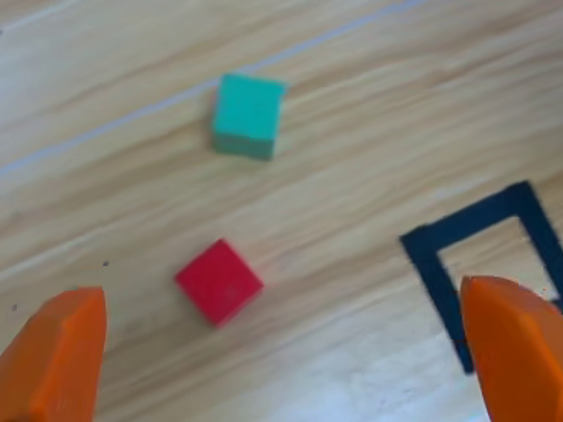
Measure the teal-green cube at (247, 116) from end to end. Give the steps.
Actual size ≈ 5.0 cm
Endpoints: (241, 155), (253, 78)
Size in pixels = √((253 - 241)² + (155 - 78)²) = 78 px
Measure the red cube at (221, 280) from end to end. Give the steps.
Actual size ≈ 4.0 cm
Endpoints: (194, 304), (244, 261)
Size in pixels = √((244 - 194)² + (304 - 261)²) = 66 px
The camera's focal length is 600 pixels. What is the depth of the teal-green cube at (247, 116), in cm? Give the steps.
Distance from the camera = focal length × actual size / size in pixels = 600 × 5.0 / 78 = 38.5 cm
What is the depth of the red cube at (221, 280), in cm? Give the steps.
Distance from the camera = focal length × actual size / size in pixels = 600 × 4.0 / 66 = 36.4 cm
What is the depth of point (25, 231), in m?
0.41
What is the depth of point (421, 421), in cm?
39.4
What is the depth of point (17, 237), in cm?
40.8
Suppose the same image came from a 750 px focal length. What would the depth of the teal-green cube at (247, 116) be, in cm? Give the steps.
Distance from the camera = focal length × actual size / size in pixels = 750 × 5.0 / 78 = 48.1 cm
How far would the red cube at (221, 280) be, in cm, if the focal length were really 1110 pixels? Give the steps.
Distance from the camera = focal length × actual size / size in pixels = 1110 × 4.0 / 66 = 67.3 cm
